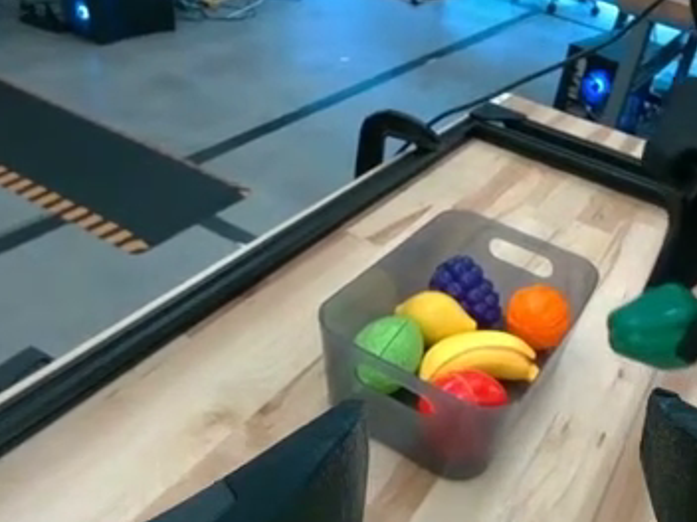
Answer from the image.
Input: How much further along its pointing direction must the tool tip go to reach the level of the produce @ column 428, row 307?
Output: 36.7 cm ahead.
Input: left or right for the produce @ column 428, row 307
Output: Left, no doubt.
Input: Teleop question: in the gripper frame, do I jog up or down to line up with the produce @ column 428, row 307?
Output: It's down in the gripper's frame.
